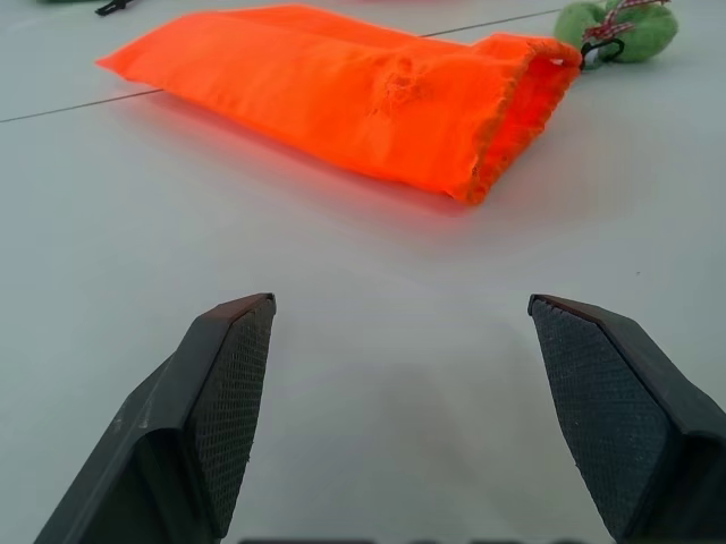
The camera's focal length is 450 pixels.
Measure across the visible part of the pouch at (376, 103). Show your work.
Real size ~ 22.4 cm
Endpoints: (107, 69), (544, 125)
Apparent size = sqrt((544 - 107)**2 + (125 - 69)**2) = 441 px
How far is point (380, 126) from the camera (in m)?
0.178
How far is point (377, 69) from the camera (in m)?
0.185
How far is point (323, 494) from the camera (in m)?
0.095
